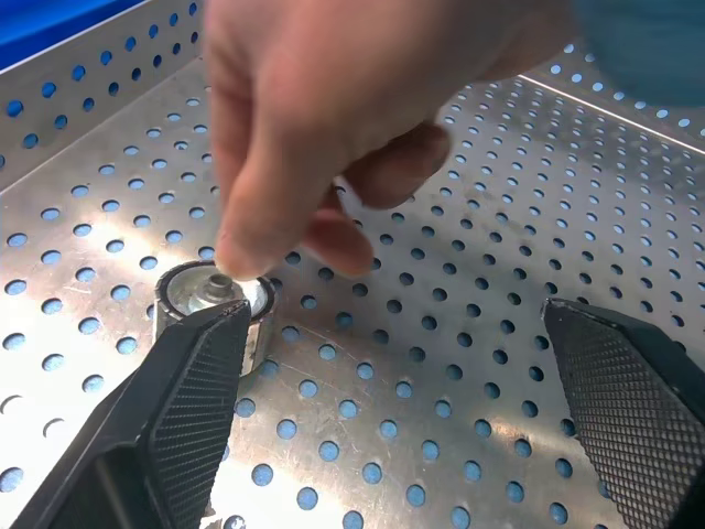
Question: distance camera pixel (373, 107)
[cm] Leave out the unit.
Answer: 8.1

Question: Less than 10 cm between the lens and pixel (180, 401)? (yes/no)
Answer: yes

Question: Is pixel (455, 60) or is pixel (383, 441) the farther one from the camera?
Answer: pixel (383, 441)

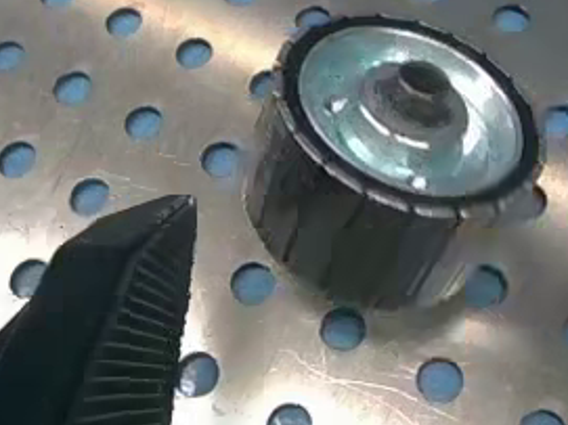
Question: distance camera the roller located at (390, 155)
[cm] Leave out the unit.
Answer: 10.9

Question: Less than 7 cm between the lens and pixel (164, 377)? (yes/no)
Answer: no

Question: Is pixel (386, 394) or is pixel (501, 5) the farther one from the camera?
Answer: pixel (501, 5)

